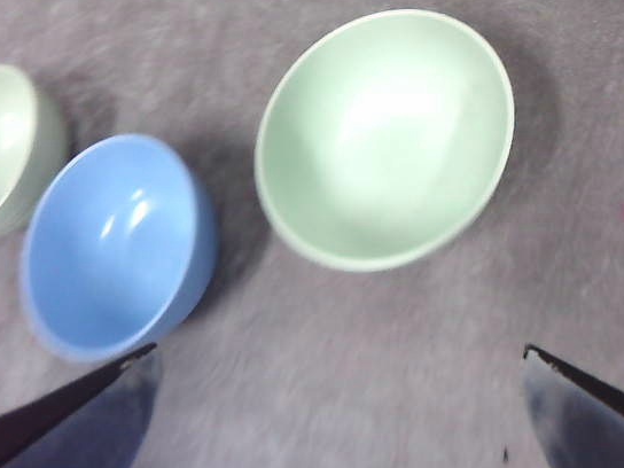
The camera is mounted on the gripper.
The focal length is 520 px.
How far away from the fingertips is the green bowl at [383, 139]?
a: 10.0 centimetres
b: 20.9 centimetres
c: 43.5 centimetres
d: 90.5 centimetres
b
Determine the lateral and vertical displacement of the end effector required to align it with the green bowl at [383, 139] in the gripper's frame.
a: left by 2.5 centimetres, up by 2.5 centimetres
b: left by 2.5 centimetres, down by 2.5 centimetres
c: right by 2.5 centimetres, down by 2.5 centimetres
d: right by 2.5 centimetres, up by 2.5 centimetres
d
